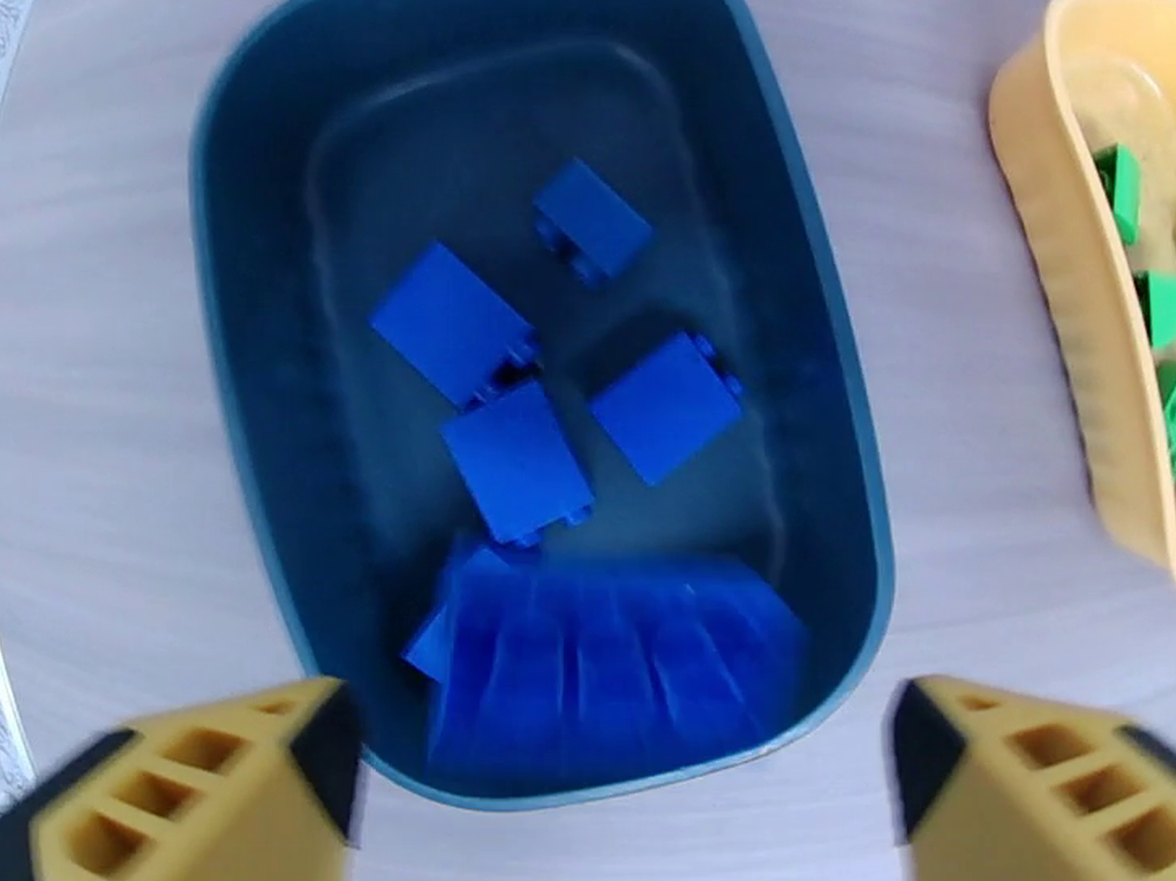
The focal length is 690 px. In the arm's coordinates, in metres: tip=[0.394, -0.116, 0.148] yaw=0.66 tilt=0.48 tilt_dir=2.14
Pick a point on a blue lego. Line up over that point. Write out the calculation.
Blue lego: pixel (441, 318)
Where the gripper would land: (587, 558)
Offset right in the picture ≈ -0.043 m
Offset up in the picture ≈ 0.075 m
Picture right, in the arm's axes = (cos(yaw), sin(yaw)) = (cos(0.66), sin(0.66)) = (0.790, 0.613)
Picture up, in the arm's axes = (-sin(yaw), cos(yaw)) = (-0.613, 0.790)
Move = offset right × picture right + offset up × picture up = -0.043 × (0.790, 0.613) + 0.075 × (-0.613, 0.790) = (-0.080, 0.033) m
Goal = tip + move = (0.394, -0.116) + (-0.080, 0.033) = (0.314, -0.083) m
Length of the move = √((-0.080)² + 0.033²) = 0.087 m
Lined up already (within 0.02 m)? 0.087 ≥ 0.02, so no
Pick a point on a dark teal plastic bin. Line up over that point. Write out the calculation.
Dark teal plastic bin: pixel (378, 123)
Where the gripper would land: (587, 558)
Offset right in the picture ≈ -0.075 m
Offset up in the picture ≈ 0.150 m
Picture right, in the arm's axes = (cos(yaw), sin(yaw)) = (cos(0.66), sin(0.66)) = (0.790, 0.613)
Picture up, in the arm's axes = (-sin(yaw), cos(yaw)) = (-0.613, 0.790)
Move = offset right × picture right + offset up × picture up = -0.075 × (0.790, 0.613) + 0.150 × (-0.613, 0.790) = (-0.151, 0.073) m
Goal = tip + move = (0.394, -0.116) + (-0.151, 0.073) = (0.243, -0.043) m
Length of the move = √((-0.151)² + 0.073²) = 0.168 m
Lined up already (within 0.02 m)? 0.168 ≥ 0.02, so no
